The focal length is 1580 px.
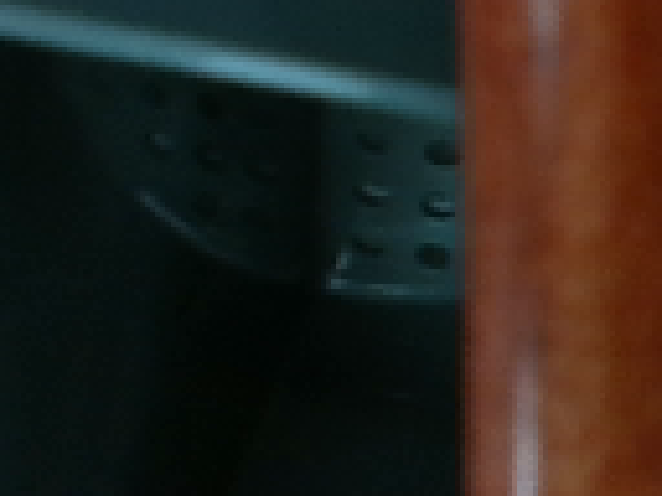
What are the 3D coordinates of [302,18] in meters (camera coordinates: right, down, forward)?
(-0.001, -0.010, 0.067)

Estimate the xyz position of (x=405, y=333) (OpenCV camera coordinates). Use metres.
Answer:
(0.009, 0.010, 0.192)

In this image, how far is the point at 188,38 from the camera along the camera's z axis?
6.6 cm

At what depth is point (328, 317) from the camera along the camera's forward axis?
0.635 feet

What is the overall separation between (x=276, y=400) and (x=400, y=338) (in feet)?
0.058

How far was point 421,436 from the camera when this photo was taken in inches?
7.11

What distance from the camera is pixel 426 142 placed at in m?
0.184

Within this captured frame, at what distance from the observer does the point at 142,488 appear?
0.502ft

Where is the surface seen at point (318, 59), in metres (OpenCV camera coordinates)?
(-0.001, -0.008, 0.065)

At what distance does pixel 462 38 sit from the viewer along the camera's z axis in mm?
66

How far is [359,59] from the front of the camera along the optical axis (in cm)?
6.5

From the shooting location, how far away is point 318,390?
0.185 metres

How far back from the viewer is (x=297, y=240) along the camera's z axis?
0.194m
